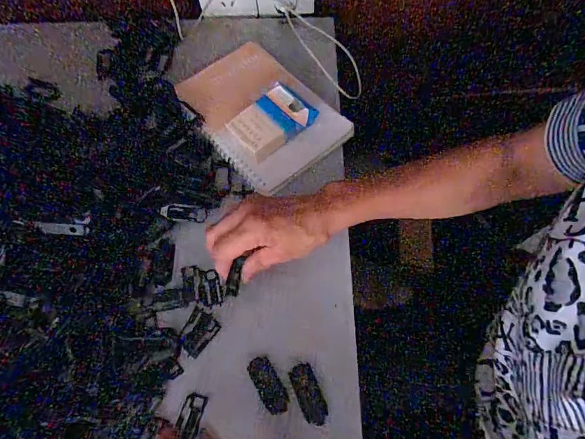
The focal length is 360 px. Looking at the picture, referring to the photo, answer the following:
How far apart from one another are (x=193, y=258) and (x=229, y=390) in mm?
136

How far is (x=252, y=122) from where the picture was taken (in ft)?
1.37

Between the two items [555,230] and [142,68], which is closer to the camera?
[555,230]

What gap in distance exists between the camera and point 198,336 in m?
0.35

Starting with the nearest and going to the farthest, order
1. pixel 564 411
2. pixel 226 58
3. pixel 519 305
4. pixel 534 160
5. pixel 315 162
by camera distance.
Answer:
pixel 564 411 < pixel 519 305 < pixel 534 160 < pixel 315 162 < pixel 226 58

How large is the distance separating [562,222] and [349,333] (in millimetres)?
204

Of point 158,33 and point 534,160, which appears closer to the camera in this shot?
point 534,160

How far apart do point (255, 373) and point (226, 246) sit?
0.401 feet

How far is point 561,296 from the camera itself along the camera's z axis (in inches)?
9.13

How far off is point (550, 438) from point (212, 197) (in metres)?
0.35

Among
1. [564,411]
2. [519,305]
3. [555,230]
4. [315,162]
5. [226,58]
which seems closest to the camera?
[564,411]

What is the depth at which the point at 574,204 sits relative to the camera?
9.61 inches

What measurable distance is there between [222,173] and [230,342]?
0.19 meters

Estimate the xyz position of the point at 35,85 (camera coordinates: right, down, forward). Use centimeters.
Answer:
(-35.7, -18.6, 50.5)

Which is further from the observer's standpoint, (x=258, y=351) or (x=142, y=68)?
(x=142, y=68)

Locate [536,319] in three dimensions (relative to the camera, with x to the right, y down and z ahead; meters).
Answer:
(0.166, 0.068, 0.246)

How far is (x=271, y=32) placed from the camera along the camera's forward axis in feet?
1.81

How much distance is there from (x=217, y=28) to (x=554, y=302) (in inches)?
21.33

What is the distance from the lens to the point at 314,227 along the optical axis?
13.01 inches

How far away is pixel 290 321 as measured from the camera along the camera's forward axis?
0.36m

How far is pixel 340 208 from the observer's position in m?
0.34

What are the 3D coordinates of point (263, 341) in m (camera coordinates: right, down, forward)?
(-0.029, 0.119, 0.354)

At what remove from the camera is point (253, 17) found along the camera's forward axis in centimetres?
56.1
